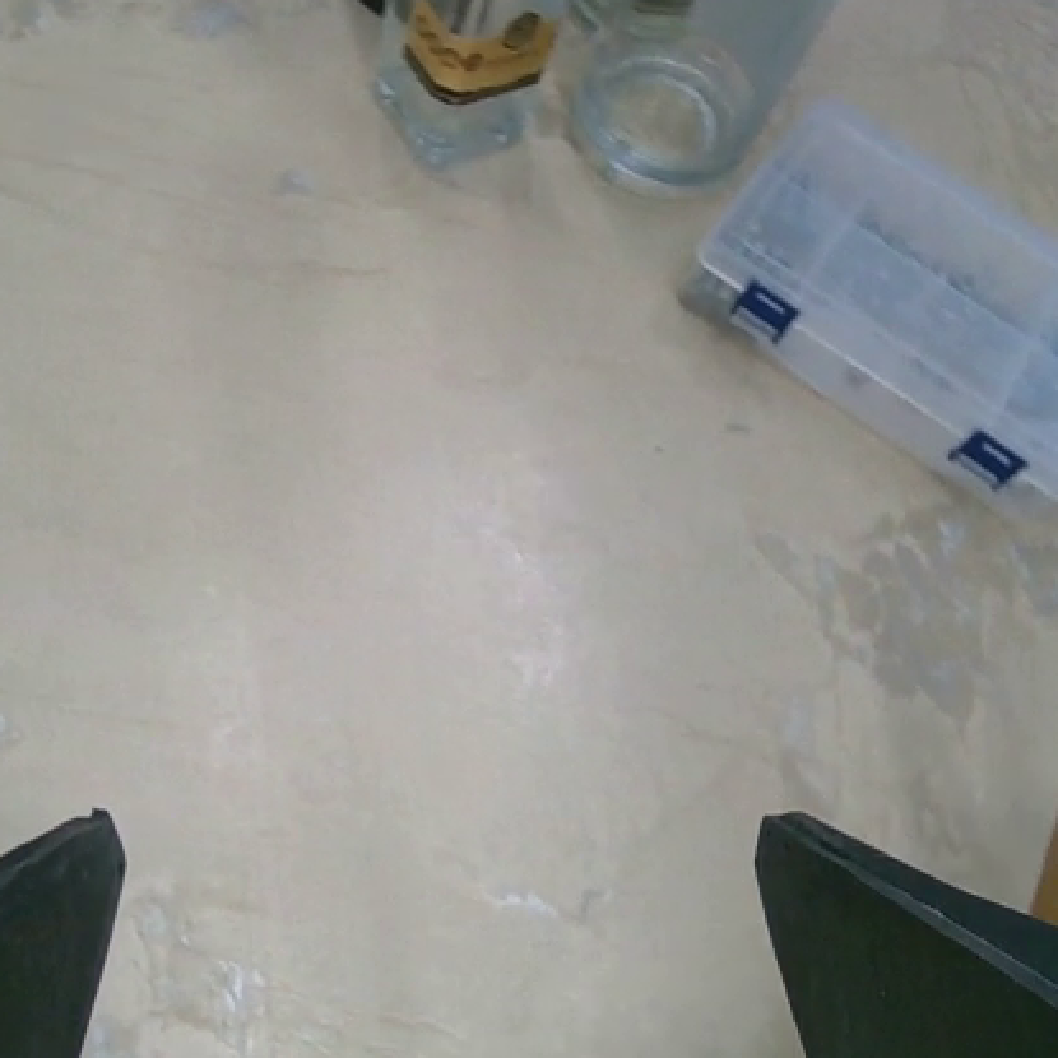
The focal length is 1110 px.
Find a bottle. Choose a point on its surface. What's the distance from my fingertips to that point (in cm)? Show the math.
Where the fingertips would meet: at (438, 839), depth ≈ 14.6 cm
Bottle: at (455, 108), depth ≈ 50.5 cm
Ahead = object depth − fingertip depth = 50.5 − 14.6 = 35.9 cm
Right of the fingertips ≈ 0.2 cm
Down from the fingertips ≈ -24.6 cm
Straight-line distance = √(ahead² + right² + down²) = √(35.9² + 0.2² + (-24.6)²) = 43.5 cm
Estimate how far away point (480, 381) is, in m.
0.488
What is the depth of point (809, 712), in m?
0.451
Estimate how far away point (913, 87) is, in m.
0.641
